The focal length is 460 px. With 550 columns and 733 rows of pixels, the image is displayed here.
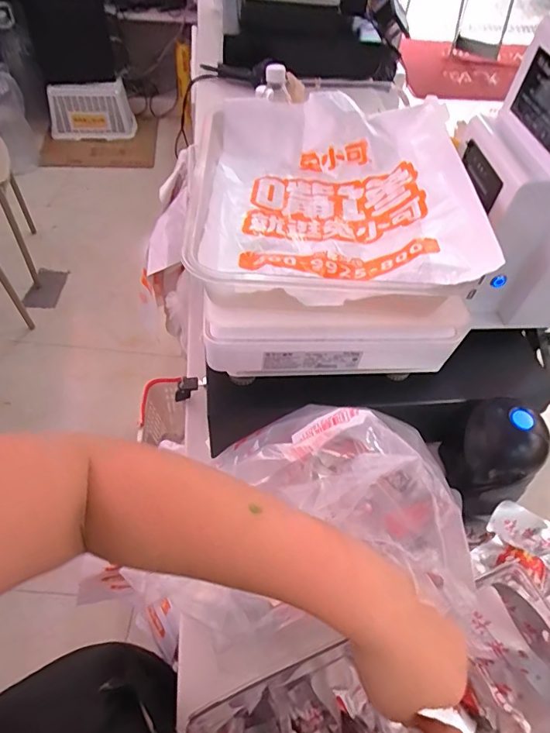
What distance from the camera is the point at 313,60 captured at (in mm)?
1153

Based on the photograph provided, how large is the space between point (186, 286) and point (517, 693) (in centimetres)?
61.1

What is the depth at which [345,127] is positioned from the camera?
0.55 metres

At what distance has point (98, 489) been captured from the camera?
10.25 inches

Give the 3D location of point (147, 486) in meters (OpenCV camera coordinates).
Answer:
(-0.076, 0.072, 0.271)

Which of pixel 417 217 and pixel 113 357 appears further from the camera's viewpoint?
pixel 113 357

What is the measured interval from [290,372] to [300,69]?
3.411ft

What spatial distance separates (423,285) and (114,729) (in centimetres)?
41.8

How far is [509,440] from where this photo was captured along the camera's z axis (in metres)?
0.46

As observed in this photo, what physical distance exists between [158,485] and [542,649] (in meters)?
0.33

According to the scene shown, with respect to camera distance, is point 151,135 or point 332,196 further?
point 151,135

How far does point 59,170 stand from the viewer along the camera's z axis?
2254 mm

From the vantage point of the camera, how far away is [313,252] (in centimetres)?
46.3

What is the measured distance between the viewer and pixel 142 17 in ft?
6.06

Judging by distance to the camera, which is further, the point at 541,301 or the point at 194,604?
the point at 541,301

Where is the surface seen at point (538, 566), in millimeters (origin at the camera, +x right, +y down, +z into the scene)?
(273, 207, 471)

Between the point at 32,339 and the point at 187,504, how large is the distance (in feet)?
5.04

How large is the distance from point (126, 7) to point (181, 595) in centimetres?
222.7

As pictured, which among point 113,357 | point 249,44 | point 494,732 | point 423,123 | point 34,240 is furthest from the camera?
point 34,240

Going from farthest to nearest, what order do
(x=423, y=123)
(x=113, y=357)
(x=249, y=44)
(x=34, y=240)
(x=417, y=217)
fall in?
(x=34, y=240), (x=113, y=357), (x=249, y=44), (x=423, y=123), (x=417, y=217)

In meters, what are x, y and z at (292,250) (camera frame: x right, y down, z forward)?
(0.018, -0.117, 0.459)

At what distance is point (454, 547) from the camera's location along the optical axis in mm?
286

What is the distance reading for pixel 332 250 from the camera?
46.5 cm
